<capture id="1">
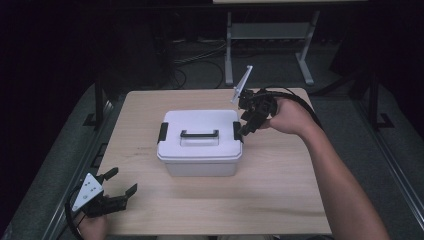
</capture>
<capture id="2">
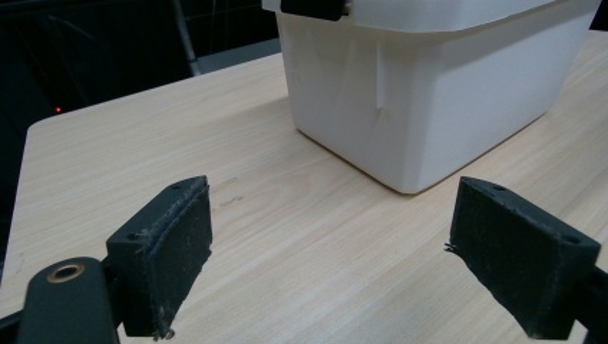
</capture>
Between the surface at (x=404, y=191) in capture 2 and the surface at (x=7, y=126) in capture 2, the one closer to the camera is the surface at (x=404, y=191) in capture 2.
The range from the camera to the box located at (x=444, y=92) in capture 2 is 20.0 cm.
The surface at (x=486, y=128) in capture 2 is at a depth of 25.6 cm.
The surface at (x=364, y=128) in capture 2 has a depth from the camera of 24.2 cm.
